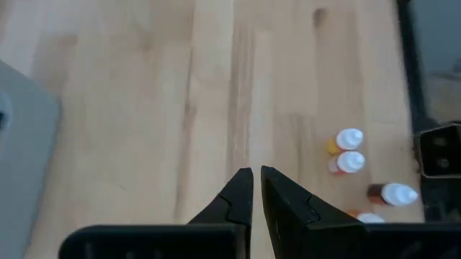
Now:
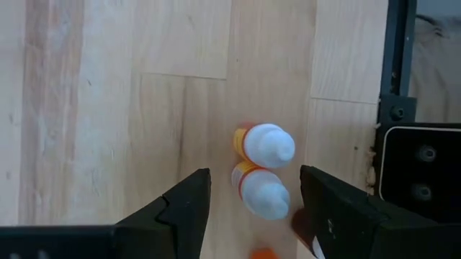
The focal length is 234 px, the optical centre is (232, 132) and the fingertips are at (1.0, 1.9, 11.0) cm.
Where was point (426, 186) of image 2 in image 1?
[446, 159]
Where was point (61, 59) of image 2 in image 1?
[243, 111]
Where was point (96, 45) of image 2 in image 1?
[257, 102]
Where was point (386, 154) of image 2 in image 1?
[421, 149]
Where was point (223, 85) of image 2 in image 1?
[317, 117]
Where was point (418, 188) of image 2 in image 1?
[442, 161]
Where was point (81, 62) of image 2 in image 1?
[251, 110]
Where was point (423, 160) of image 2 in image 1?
[440, 145]
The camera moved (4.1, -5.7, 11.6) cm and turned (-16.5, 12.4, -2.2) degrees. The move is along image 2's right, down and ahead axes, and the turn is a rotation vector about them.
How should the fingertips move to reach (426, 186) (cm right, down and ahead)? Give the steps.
Same point in image 1: (446, 159)
Lens distortion: small
With the camera's turn undone = (446, 159) rotated by (16.5, -12.4, 2.2) degrees = (368, 98)
Shift in y = 98 - 186 = -88 px
Pixels from centre = 98 - 132 = -34 px
Depth = (focal length · move down - pixels from centre · move ahead) / shift = (234 · (-5.7) - (-34) · 11.6) / (-88) = (-1333.8 - (-394.4)) / (-88) = -939.4 / (-88) = 10.7 cm
Right of the camera = (x - centre x) · depth / focal length = (426 - 232) · 10.7 / 234 = 8.9 cm
Down from the camera = (y - centre y) · depth / focal length = (186 - 132) · 10.7 / 234 = 2.5 cm
Offset = (right, down, depth) - fingertips = (8.9, 2.5, 10.7) - (1.0, 1.9, 11.0) = (7.9, 0.6, -0.3) cm
Between the fingers? no
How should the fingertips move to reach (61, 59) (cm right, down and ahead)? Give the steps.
Same point in image 1: (243, 111)
Lens distortion: small
With the camera's turn undone = (243, 111) rotated by (16.5, -12.4, 2.2) degrees = (193, 38)
Shift in x = 193 - 61 = 132 px
Pixels from centre = 193 - 232 = -39 px
Depth = (focal length · move right - pixels from centre · move ahead) / shift = (234 · 4.1 - (-39) · 11.6) / 132 = (959.4 - (-452.4)) / 132 = 1411.8 / 132 = 10.7 cm
Right of the camera = (x - centre x) · depth / focal length = (61 - 232) · 10.7 / 234 = -7.8 cm
Down from the camera = (y - centre y) · depth / focal length = (59 - 132) · 10.7 / 234 = -3.3 cm
Offset = (right, down, depth) - fingertips = (-7.8, -3.3, 10.7) - (1.0, 1.9, 11.0) = (-8.8, -5.2, -0.3) cm
Between the fingers? no
